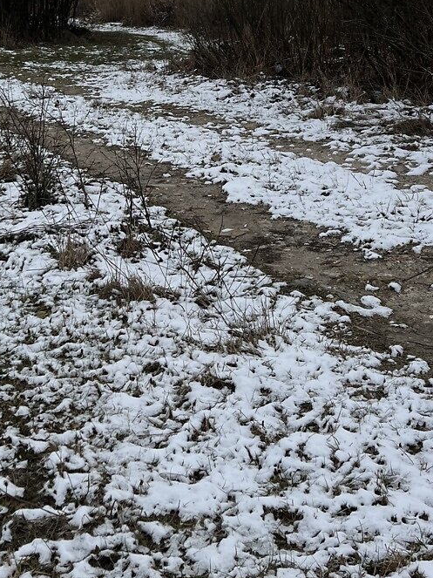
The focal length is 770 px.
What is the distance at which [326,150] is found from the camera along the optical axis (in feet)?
25.0

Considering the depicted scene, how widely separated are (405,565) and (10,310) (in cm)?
244

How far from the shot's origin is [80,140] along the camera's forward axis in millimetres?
8116

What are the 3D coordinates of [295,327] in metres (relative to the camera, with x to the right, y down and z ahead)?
(0.39, 0.17, 4.11)

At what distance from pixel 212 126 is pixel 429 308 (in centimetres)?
501

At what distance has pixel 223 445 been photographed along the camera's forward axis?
326 centimetres

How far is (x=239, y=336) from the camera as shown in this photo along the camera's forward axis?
4006 mm

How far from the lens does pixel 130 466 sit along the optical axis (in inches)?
124

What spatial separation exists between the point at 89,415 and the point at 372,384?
1.24 meters

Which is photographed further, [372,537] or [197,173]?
[197,173]

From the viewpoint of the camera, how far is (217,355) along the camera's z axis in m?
3.86

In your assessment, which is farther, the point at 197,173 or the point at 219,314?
the point at 197,173

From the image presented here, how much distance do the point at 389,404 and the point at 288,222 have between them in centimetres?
236

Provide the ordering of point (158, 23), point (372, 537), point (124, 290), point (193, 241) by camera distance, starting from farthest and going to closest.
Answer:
1. point (158, 23)
2. point (193, 241)
3. point (124, 290)
4. point (372, 537)

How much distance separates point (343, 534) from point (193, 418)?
83 cm

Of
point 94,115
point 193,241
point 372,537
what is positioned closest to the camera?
point 372,537

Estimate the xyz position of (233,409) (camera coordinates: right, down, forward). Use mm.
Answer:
(59, 483, 3460)

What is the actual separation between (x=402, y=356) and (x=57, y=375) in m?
1.62

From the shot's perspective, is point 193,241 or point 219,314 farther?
point 193,241

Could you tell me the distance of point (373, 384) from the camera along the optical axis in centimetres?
363

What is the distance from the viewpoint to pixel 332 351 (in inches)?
154

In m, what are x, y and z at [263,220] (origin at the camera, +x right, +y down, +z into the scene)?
(0.34, -0.51, 5.71)

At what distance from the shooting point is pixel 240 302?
4.37 meters
